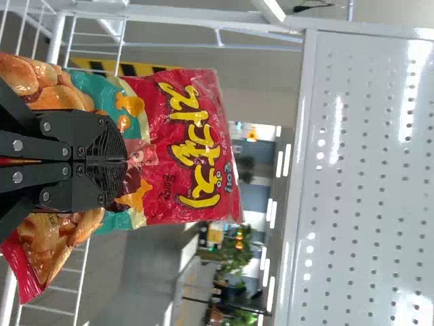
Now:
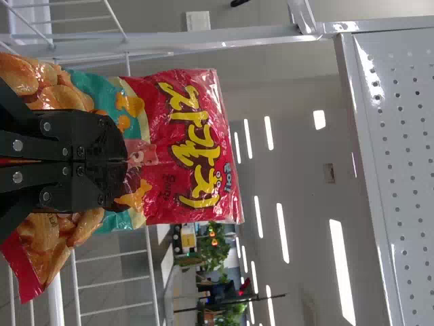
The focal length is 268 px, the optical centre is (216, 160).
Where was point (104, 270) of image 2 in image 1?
hidden
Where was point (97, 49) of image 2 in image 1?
[104, 10]
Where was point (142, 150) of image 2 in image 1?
moved
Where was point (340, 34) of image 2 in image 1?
[306, 29]
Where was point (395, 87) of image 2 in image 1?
[347, 86]
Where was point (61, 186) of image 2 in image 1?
on the gripper
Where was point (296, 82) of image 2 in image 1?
hidden
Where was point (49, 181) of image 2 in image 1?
on the gripper
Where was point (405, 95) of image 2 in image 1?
[355, 95]
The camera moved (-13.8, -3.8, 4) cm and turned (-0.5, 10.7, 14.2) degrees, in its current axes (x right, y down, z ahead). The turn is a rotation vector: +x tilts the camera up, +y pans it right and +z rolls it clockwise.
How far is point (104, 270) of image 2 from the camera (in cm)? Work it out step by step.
Same point in image 1: hidden, so can't triangulate
Depth: about 83.1 cm
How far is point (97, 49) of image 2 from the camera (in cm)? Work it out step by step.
Same point in image 1: (104, 10)
Lens distortion: small
With the camera's turn undone = (104, 10) rotated by (0.5, -10.7, -14.2) degrees = (-1, 32)
Disparity in x = -1 - 97 = -98 px
Pixels from centre = -1 - 216 = -217 px
Depth = (focal length * move right - pixels from centre * move ahead) / disparity = (268 * (-13.8) - (-217) * 4) / (-98) = (-3698.4 - (-868)) / (-98) = -2830.4 / (-98) = 28.9 cm
